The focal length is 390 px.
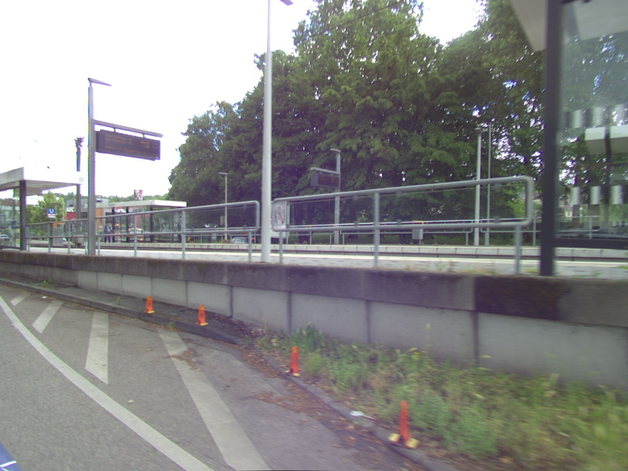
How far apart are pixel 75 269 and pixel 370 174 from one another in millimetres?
21357

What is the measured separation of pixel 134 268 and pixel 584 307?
7.15 meters

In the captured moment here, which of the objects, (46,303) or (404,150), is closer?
(46,303)

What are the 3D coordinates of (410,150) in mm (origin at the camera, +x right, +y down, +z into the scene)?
(5775, -4958, 24060)

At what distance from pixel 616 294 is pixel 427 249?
1011 centimetres

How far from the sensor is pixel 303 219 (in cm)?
3838

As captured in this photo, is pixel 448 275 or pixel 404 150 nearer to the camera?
pixel 448 275

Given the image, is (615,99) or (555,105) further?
(555,105)

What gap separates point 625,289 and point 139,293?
7426 mm

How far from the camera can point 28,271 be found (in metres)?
11.8

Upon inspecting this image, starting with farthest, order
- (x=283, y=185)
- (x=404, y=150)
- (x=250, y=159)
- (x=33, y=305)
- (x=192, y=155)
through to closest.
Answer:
1. (x=192, y=155)
2. (x=250, y=159)
3. (x=283, y=185)
4. (x=404, y=150)
5. (x=33, y=305)

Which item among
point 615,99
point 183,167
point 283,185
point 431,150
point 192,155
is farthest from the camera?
point 183,167

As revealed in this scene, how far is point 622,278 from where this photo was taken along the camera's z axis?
3.23 meters

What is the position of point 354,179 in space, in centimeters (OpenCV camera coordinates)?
(269, -369, 2655)

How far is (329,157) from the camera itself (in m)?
28.1

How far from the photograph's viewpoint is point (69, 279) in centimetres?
989

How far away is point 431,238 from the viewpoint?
36.4 meters

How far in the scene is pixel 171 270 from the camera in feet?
22.4

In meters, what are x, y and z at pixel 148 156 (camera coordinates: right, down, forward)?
(-4.50, -2.10, 10.39)

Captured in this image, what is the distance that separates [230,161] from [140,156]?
23552 millimetres

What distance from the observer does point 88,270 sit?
891 cm

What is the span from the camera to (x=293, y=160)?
29.1 meters

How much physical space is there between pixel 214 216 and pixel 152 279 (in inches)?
1676
